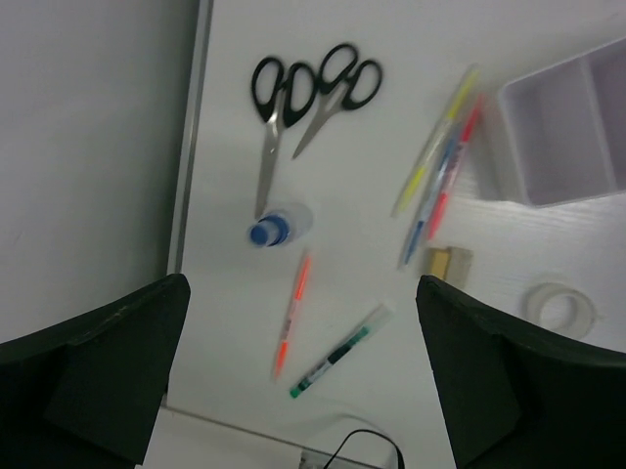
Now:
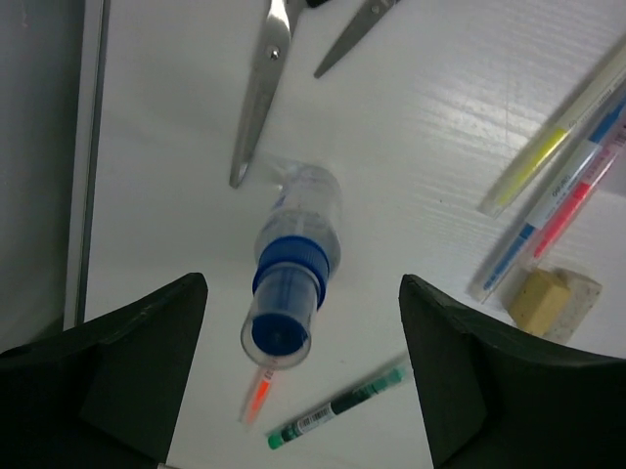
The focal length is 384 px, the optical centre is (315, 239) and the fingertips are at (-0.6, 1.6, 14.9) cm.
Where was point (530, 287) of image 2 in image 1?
[429, 258]
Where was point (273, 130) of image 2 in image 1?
[274, 188]
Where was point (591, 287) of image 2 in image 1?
[465, 253]
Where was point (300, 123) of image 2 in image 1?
[288, 183]
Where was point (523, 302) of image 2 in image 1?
[430, 269]
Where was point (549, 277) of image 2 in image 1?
[439, 250]
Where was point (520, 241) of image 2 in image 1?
[418, 231]
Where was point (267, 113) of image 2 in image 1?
[271, 180]
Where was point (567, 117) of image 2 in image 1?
[423, 160]
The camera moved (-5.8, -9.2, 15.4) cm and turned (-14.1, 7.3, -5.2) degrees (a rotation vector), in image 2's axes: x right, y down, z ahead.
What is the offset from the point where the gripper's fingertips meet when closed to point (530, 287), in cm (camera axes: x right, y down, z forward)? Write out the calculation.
Match in image 1: (429, 258)
Lens distortion: small
Without the rotation = (429, 258) rotated by (14.1, -7.3, 5.2) degrees = (381, 171)
Disparity in x = 381 − 530 = -149 px
Pixels from centre = 381 − 315 = 66 px
Depth = (focal length × move right − pixels from centre × move ahead) / disparity = (384 × (-5.8) − 66 × 15.4) / (-149) = (-2227.2 − 1016.4) / (-149) = -3243.6 / (-149) = 21.8 cm
Right of the camera ≈ 12.4 cm
Down from the camera ≈ 2.8 cm
Offset = (right, down, depth) − fingertips = (12.4, 2.8, 21.8) − (-0.6, 1.6, 14.9) = (13.0, 1.2, 6.9) cm
If I closed now, would that point be between the fingertips? no
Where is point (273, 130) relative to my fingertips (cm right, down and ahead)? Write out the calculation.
Match in image 1: (274, 188)
Lens distortion: small
Without the rotation = (274, 188) rotated by (14.1, -7.3, 5.2) degrees = (229, 78)
Disparity in y = 78 − 130 = -52 px
Pixels from centre = 78 − 239 = -161 px
Depth = (focal length × move down − pixels from centre × move ahead) / disparity = (384 × (-9.2) − (-161) × 15.4) / (-52) = (-3532.8 − (-2479.4)) / (-52) = -1053.4 / (-52) = 20.3 cm
Right of the camera = (x − centre x) × depth / focal length = (273 − 315) × 20.3 / 384 = -2.2 cm
Down from the camera = (y − centre y) × depth / focal length = (130 − 239) × 20.3 / 384 = -5.8 cm
Offset = (right, down, depth) − fingertips = (-2.2, -5.8, 20.3) − (-0.6, 1.6, 14.9) = (-1.6, -7.4, 5.4) cm
If I closed now, would that point be between the fingertips? no
